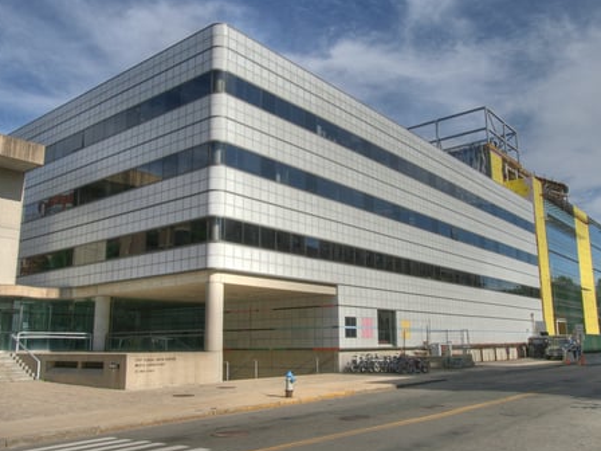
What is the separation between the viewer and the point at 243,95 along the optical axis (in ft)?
99.2

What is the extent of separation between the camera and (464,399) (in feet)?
56.0

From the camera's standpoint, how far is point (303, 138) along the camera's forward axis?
33461 millimetres

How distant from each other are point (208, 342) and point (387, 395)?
33.1 ft

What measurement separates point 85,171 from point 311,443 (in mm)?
31034

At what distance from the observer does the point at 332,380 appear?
26195 mm

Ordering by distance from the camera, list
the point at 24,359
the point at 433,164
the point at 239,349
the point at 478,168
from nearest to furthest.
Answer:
the point at 24,359 < the point at 239,349 < the point at 433,164 < the point at 478,168

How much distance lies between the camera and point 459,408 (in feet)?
48.1

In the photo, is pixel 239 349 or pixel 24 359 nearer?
pixel 24 359

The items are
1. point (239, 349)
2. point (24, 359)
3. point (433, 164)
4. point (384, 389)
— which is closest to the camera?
point (384, 389)

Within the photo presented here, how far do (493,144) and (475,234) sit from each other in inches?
713

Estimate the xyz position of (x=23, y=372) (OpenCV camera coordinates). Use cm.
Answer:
(-1325, 704, 2588)

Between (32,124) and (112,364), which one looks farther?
(32,124)

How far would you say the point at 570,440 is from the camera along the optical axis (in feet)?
32.4

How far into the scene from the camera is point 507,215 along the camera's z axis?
58.8 meters

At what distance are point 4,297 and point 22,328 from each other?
2.21 metres

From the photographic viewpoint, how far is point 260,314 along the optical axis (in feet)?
121

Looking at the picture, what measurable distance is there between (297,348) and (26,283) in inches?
828

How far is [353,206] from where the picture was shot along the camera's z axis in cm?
3610

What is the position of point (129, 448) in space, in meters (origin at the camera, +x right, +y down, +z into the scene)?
(-3.27, 4.28, 10.26)

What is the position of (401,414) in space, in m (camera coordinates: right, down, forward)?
(2.66, 4.94, 13.91)

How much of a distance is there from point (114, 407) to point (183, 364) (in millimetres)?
7816
